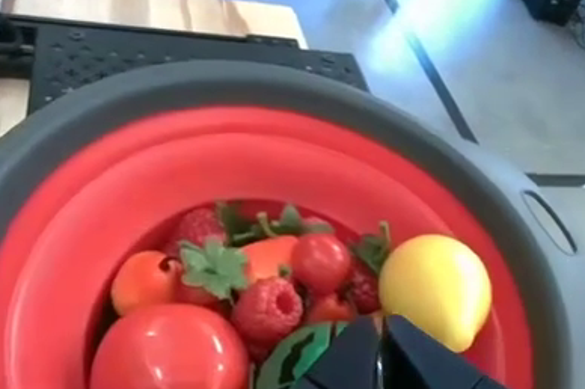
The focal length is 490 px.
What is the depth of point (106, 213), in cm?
18.6
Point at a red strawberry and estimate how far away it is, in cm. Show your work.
Location: (269, 311)
Edges: (242, 336), (293, 285)
Apparent size = √((293 − 242)² + (336 − 285)²) = 72 px
Real size ≈ 2.5 cm
Depth = focal length × real size ÷ apparent size = 490 × 2.5 ÷ 72 = 17.0 cm
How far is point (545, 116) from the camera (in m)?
2.282
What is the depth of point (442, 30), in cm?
249.2
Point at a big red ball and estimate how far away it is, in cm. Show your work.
Location: (171, 365)
Edges: (92, 371), (248, 371)
Apparent size = 248 − 92 = 156 px
Real size ≈ 5.1 cm
Depth = focal length × real size ÷ apparent size = 490 × 5.1 ÷ 156 = 16.0 cm
